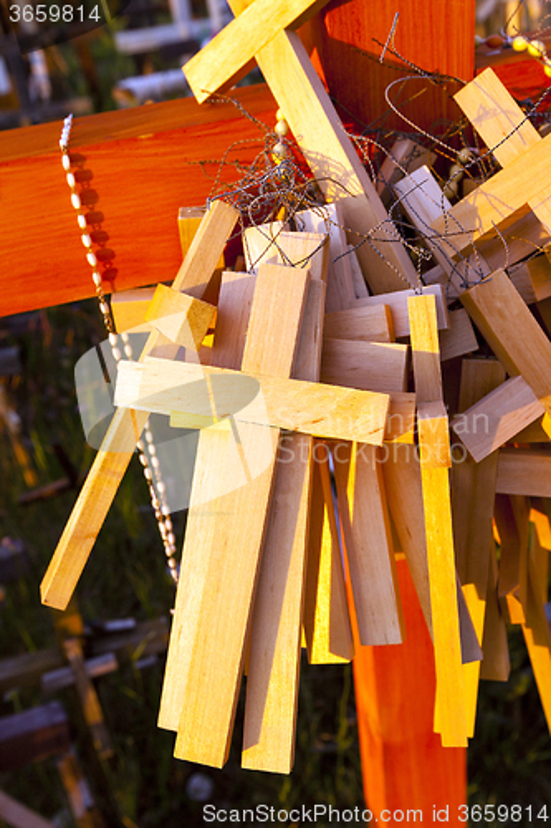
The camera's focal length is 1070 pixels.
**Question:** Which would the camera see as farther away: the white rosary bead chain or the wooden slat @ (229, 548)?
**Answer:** The white rosary bead chain

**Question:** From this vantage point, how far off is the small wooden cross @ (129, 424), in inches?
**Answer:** 16 in

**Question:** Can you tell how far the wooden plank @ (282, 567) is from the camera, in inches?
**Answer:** 16 in

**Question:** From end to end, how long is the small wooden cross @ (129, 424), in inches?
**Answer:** 7 in

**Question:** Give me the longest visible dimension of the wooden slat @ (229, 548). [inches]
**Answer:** 7 in

